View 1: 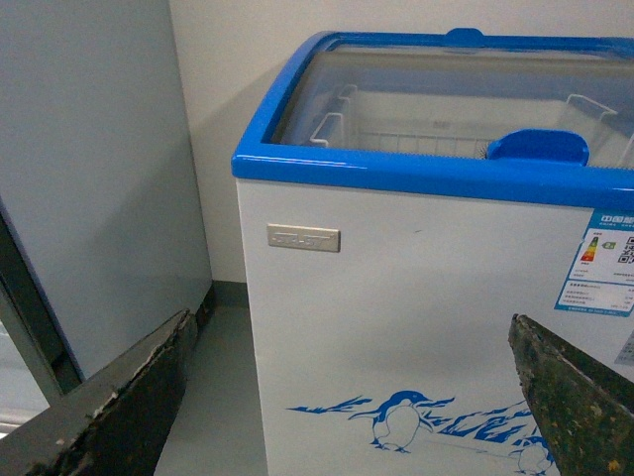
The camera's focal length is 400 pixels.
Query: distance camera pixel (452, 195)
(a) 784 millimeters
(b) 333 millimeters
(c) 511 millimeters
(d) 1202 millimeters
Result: (b) 333 millimeters
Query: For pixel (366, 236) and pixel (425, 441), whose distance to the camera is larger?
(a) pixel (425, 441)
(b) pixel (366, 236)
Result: (a) pixel (425, 441)
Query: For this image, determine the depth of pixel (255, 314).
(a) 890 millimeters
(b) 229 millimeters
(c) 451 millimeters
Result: (c) 451 millimeters
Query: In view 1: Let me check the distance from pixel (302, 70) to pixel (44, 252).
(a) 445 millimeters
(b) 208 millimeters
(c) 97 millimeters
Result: (a) 445 millimeters
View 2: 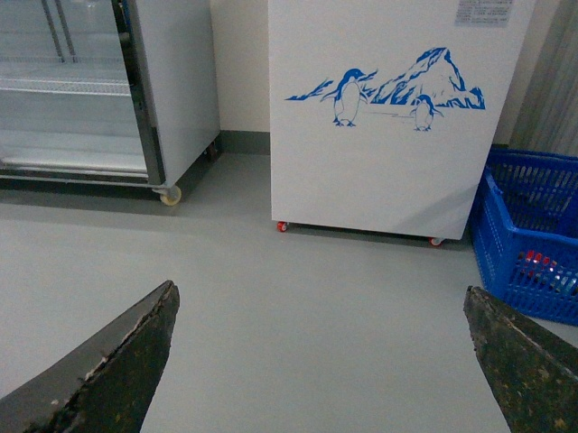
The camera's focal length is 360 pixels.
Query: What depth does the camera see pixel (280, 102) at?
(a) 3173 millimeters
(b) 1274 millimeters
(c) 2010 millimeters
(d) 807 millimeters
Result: (d) 807 millimeters
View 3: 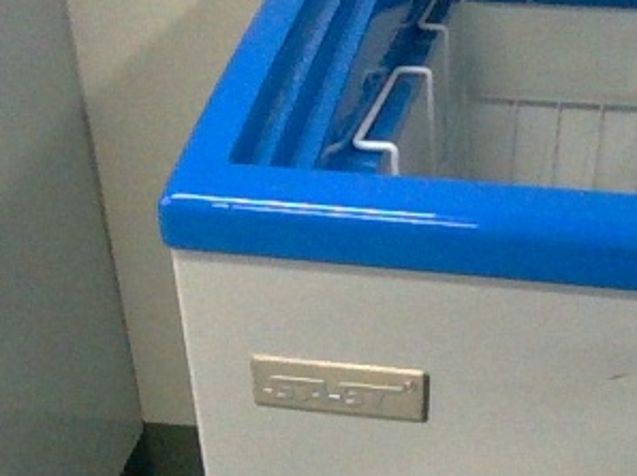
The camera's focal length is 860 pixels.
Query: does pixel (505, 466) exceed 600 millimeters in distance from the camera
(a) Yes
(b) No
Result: (b) No
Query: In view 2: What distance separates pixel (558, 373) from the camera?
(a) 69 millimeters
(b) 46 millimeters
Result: (a) 69 millimeters
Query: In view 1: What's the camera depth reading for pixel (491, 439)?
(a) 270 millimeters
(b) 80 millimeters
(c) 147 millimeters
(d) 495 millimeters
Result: (d) 495 millimeters
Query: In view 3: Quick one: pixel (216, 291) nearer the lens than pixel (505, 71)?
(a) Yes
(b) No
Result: (a) Yes
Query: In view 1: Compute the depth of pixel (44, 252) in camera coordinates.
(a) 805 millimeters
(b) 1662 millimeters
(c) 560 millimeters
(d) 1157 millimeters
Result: (c) 560 millimeters
